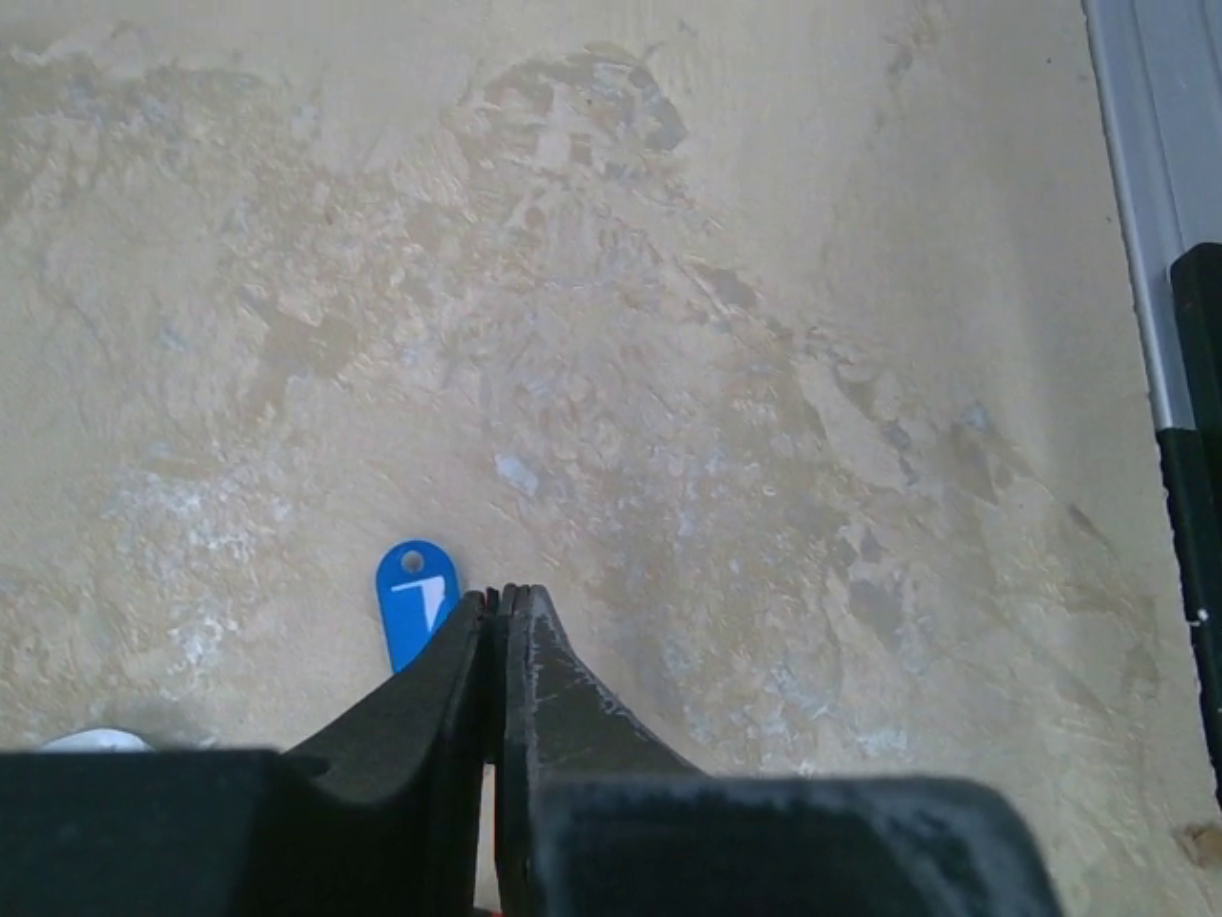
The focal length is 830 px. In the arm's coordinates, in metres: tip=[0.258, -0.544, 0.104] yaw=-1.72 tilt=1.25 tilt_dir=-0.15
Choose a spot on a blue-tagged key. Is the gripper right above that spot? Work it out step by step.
Blue-tagged key: at (417, 583)
Spot straight below the gripper: (512, 676)
Error right in the image ≈ -0.027 m
Error up in the image ≈ 0.023 m
Image right, in the arm's axes = (cos(yaw), sin(yaw)) = (cos(-1.72), sin(-1.72)) = (-0.149, -0.989)
Image up, in the arm's axes = (-sin(yaw), cos(yaw)) = (0.989, -0.149)
Move = error right · image right + error up · image up = -0.027 · (-0.149, -0.989) + 0.023 · (0.989, -0.149) = (0.027, 0.023) m
New position = tip + move = (0.258, -0.544) + (0.027, 0.023) = (0.285, -0.521) m
Distance to move = √(0.027² + 0.023²) = 0.035 m
Lined up (within 0.02 m)? 0.035 ≥ 0.02, so no
